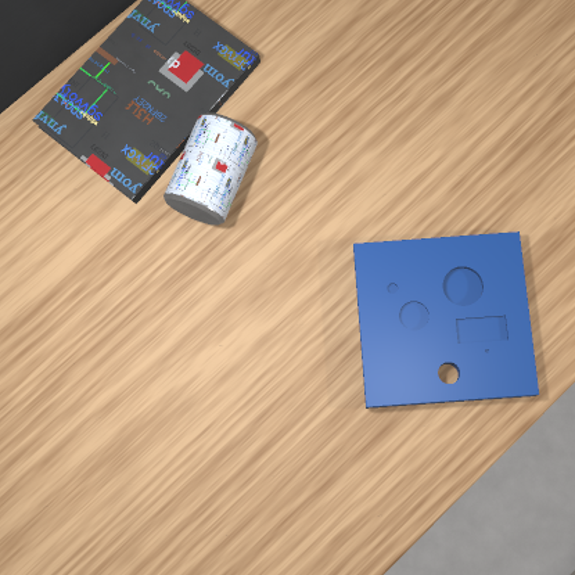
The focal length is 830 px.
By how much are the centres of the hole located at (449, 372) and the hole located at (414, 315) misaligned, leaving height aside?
Around 7.5 cm.
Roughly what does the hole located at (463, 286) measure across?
Around 4.6 cm.
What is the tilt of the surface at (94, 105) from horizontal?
Around 0°.
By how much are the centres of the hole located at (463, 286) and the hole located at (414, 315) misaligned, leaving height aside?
Around 6.6 cm.
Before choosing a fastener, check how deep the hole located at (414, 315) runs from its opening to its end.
Around 0.5 cm.
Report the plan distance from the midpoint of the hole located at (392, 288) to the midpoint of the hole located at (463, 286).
Around 8.0 cm.
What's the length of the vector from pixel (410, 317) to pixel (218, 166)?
Around 27.4 cm.
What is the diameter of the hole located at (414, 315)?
Around 3.4 cm.
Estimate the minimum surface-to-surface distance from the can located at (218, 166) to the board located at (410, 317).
Around 14.7 cm.
